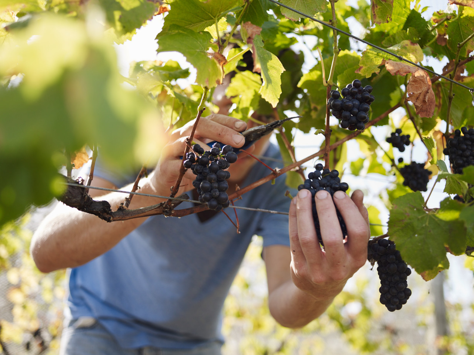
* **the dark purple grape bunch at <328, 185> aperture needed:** 54mm
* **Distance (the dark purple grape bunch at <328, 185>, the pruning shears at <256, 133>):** 98mm
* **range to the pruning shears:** 521mm
